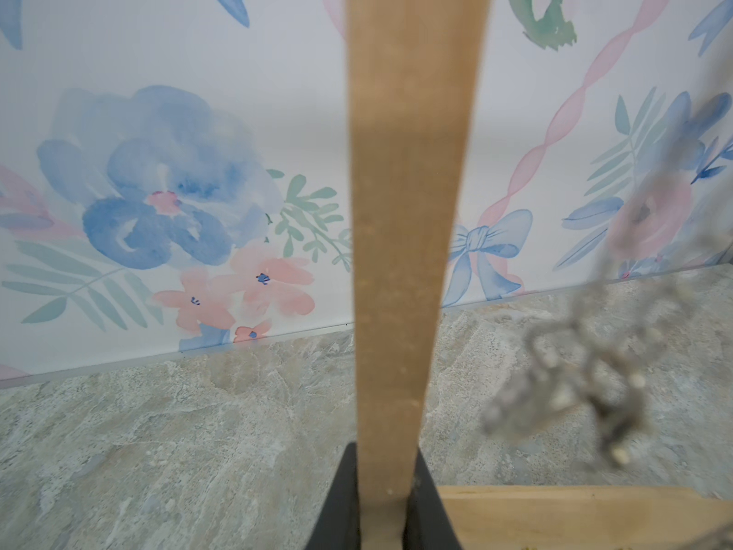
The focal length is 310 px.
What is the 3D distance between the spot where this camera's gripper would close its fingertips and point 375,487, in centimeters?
2.6

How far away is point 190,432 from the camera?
0.831 ft

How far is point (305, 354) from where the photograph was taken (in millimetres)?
314

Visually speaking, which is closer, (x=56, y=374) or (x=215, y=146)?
(x=215, y=146)

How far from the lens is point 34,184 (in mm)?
231

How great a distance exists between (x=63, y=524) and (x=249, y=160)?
26.3 centimetres

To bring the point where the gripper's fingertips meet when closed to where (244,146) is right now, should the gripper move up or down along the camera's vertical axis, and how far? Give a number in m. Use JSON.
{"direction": "up", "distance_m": 0.146}

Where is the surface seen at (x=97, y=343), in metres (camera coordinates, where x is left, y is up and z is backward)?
(0.257, -0.062, -0.308)

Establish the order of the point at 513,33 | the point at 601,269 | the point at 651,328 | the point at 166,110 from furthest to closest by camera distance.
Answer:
the point at 601,269, the point at 651,328, the point at 513,33, the point at 166,110

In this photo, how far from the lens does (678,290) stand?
40.4 centimetres

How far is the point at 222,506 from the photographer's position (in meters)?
0.214

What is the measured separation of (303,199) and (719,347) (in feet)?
1.577

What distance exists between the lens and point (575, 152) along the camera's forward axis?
32.3cm

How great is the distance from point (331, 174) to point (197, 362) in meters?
0.211

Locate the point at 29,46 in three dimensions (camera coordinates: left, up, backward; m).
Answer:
(0.197, 0.126, -0.194)

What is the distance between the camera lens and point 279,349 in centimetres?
31.9

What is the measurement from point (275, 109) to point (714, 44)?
1.422 feet

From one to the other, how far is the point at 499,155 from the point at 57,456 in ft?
1.448

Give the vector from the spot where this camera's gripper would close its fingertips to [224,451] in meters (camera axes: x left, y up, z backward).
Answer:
(0.114, -0.076, -0.148)

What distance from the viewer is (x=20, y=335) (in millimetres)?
286

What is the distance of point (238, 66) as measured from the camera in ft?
0.724

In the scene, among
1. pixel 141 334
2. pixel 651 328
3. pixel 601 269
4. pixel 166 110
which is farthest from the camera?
pixel 601 269

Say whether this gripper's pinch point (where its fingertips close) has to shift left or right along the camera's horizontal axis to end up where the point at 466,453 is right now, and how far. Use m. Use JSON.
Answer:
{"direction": "right", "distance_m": 0.074}

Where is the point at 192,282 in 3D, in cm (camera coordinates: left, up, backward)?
(16.2, -0.7, -29.9)

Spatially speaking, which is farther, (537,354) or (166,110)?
(537,354)

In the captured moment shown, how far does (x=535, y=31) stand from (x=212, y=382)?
1.313 feet
